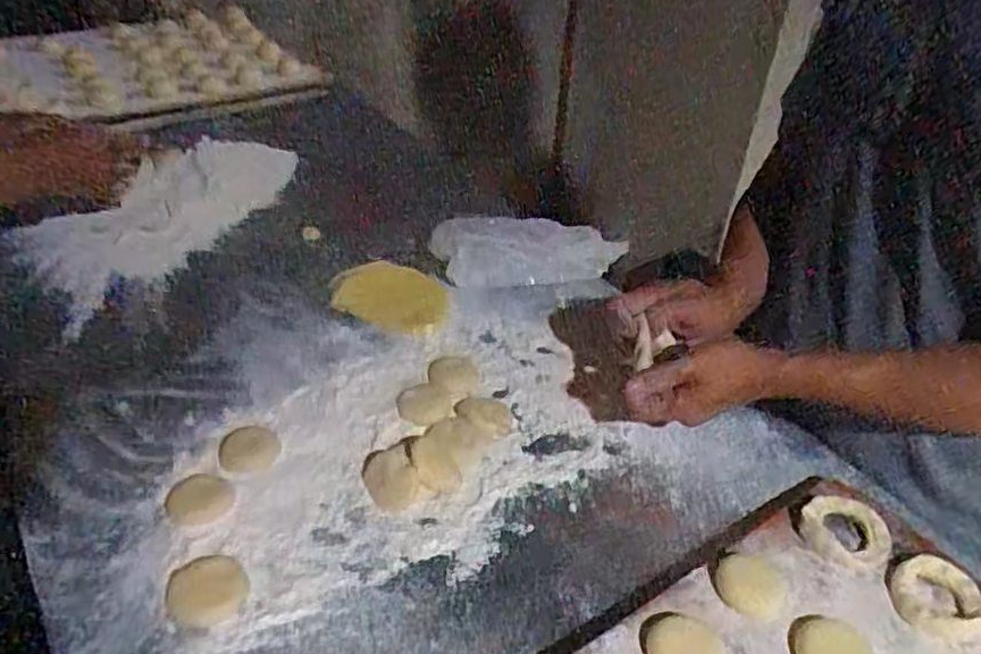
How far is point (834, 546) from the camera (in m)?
0.596
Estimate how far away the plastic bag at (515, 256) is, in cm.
83.8
